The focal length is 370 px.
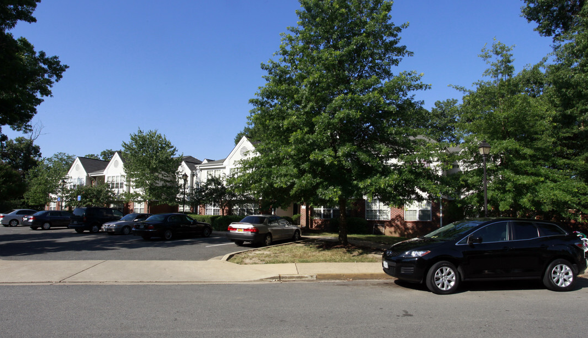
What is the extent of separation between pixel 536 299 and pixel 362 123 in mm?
7342

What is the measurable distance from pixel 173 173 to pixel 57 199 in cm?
2050

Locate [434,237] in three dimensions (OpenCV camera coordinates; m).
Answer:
(3.28, 1.60, 8.68)

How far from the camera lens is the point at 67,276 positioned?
9323mm

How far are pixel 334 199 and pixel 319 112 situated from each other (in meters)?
3.16

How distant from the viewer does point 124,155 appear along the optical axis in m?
36.0

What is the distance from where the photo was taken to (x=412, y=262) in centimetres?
784

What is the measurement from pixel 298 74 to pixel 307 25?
6.86ft

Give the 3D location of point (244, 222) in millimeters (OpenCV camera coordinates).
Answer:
(-2143, 2338, 16146)

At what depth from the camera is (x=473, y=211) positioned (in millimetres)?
15274

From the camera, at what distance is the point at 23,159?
7277cm

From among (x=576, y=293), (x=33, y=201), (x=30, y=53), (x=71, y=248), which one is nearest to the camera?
(x=576, y=293)

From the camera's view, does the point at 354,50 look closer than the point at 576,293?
No

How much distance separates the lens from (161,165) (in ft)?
108

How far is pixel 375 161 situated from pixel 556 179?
22.3 feet

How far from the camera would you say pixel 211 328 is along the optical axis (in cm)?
530

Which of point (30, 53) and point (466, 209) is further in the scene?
point (30, 53)

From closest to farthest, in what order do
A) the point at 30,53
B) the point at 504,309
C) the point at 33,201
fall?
the point at 504,309
the point at 30,53
the point at 33,201

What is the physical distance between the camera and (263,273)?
32.6ft

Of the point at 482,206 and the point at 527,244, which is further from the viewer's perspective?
the point at 482,206

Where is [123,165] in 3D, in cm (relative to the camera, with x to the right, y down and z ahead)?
(-1735, -38, 3792)

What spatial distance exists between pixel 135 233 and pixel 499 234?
16076 mm

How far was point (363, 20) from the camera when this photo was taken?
1345 centimetres
